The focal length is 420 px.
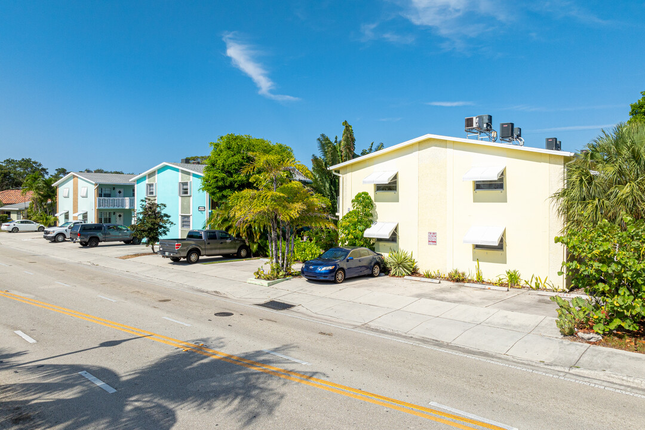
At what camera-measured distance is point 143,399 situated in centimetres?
638

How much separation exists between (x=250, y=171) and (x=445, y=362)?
12.8 metres

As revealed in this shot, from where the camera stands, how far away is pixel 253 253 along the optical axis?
26.9 m

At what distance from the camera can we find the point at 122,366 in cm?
777

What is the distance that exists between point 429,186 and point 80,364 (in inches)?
577

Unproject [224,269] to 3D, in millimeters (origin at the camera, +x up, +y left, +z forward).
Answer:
(-2738, 4946, 21344)

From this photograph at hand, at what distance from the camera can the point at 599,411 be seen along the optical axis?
249 inches

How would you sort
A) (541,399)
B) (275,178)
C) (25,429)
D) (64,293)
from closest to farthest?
(25,429), (541,399), (64,293), (275,178)

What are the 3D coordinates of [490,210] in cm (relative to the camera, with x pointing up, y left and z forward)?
(18, -675, 1692)

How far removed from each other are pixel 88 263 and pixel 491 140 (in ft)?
74.7

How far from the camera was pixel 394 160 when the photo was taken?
19953 millimetres

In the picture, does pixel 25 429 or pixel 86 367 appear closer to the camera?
pixel 25 429

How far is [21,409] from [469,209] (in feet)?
51.5

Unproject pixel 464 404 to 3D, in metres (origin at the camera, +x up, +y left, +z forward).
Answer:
(-2.88, -2.16, 6.41)

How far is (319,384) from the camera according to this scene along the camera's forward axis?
7074 mm

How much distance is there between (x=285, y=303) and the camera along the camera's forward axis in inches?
559

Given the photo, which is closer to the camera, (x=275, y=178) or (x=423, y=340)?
(x=423, y=340)

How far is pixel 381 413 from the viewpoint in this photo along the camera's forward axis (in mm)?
6055

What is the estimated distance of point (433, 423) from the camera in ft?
19.0

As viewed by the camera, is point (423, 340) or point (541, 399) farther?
point (423, 340)

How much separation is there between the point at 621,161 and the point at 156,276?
61.2ft

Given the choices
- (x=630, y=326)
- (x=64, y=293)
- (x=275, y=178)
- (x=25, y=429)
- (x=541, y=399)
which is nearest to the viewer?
(x=25, y=429)

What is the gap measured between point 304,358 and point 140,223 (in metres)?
22.0
